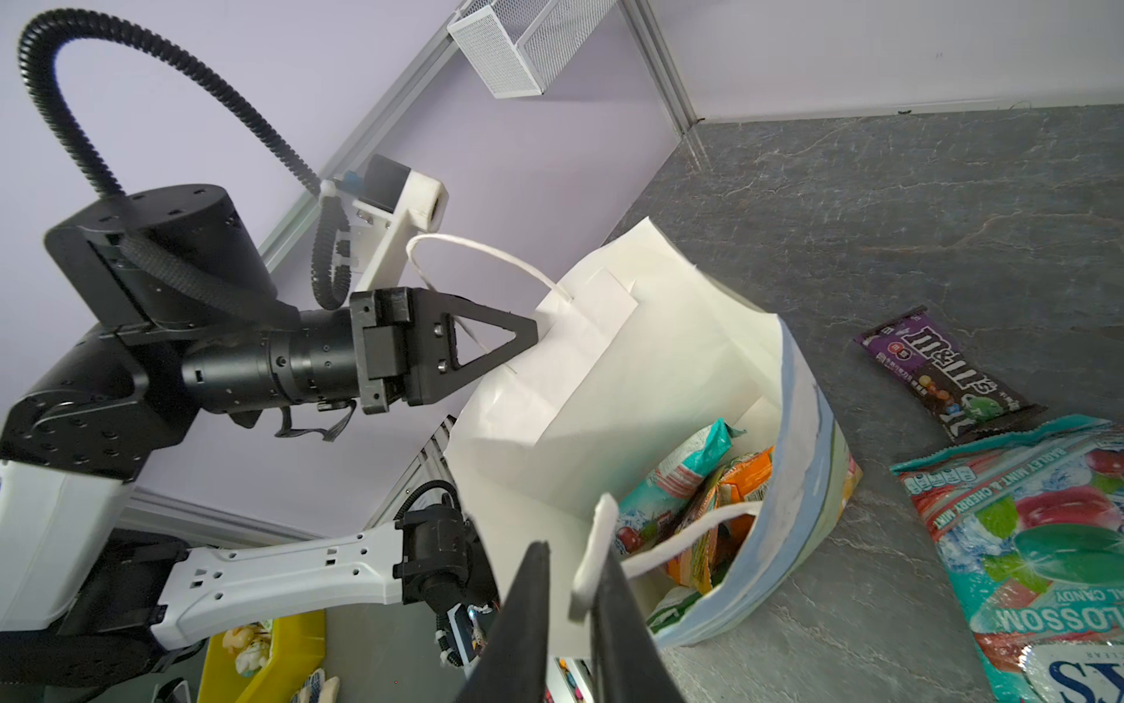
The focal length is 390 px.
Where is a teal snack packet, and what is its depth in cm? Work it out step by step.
Pixel: (650, 508)
Opposite edges: (655, 467), (687, 501)
Apparent size = √((687 − 655)² + (501 − 467)²) = 47 px
True size ≈ 4.0 cm
Depth = focal length × true size ÷ apparent size = 390 × 4.0 ÷ 47 = 33.2 cm
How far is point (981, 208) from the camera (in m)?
0.390
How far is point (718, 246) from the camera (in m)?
0.567
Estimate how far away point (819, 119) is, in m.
0.574
